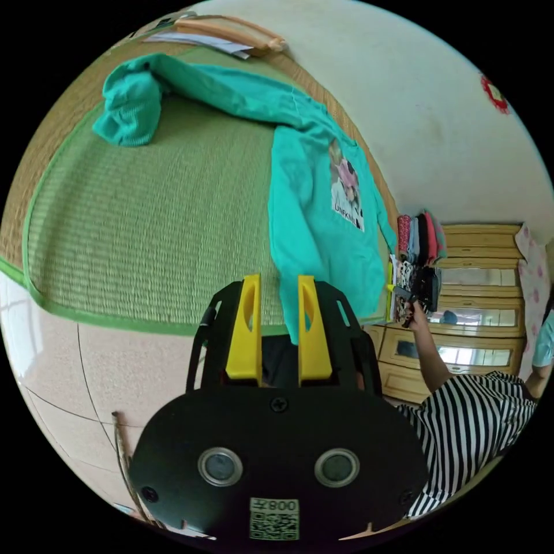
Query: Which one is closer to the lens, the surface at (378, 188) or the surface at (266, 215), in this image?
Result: The surface at (266, 215).
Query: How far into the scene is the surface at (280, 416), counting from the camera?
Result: 4.3 centimeters.
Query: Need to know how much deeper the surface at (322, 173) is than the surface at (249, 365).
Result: 19.6 centimeters.
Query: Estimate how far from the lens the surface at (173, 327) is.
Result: 12.0 centimeters.
